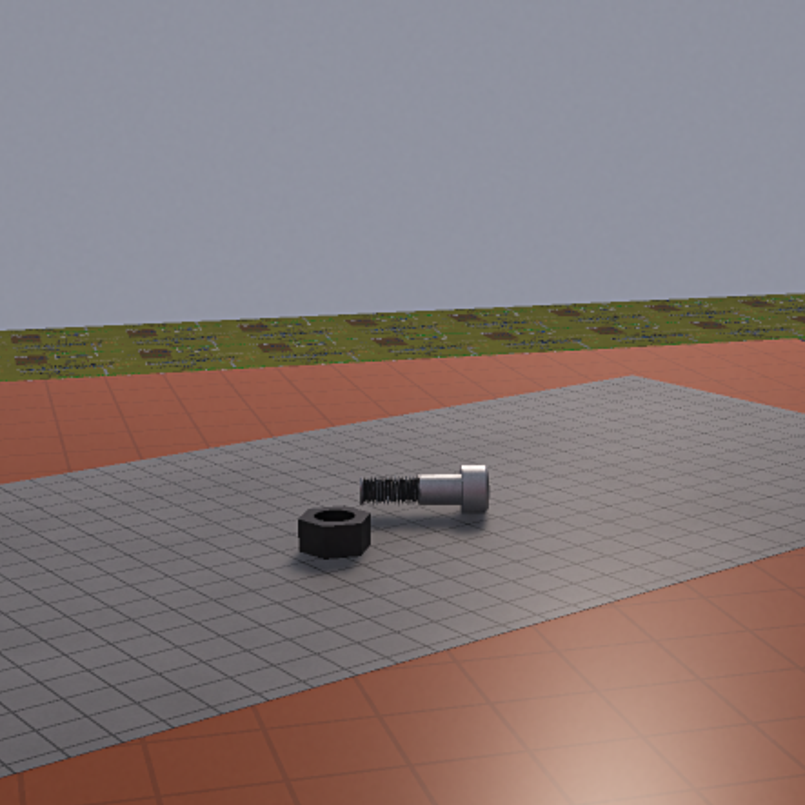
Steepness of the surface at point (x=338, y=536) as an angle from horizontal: 90 degrees
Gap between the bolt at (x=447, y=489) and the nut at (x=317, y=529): 21 millimetres
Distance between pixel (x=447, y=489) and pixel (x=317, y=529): 57 millimetres
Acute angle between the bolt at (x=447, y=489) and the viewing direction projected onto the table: 88 degrees
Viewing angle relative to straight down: 77 degrees
